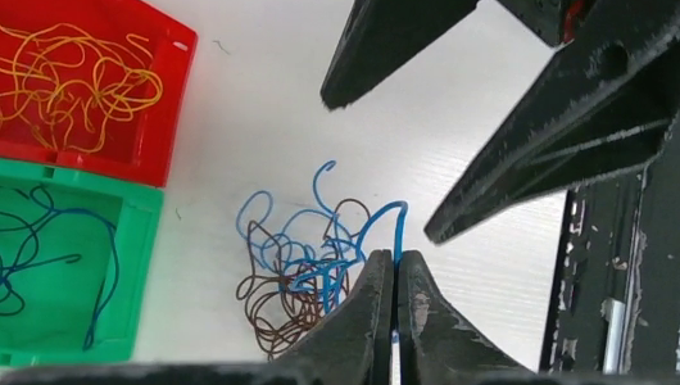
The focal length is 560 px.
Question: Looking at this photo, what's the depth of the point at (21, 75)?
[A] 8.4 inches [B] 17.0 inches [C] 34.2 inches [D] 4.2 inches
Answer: B

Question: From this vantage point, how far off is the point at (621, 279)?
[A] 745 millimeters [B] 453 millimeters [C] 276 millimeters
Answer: B

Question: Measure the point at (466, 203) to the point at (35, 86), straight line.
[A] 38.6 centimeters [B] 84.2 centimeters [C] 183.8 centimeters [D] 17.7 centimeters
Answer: A

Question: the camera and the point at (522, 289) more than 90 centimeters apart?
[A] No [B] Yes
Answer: A

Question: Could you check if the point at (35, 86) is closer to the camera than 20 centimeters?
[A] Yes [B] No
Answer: B

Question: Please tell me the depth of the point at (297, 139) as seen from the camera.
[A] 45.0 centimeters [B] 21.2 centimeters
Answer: A

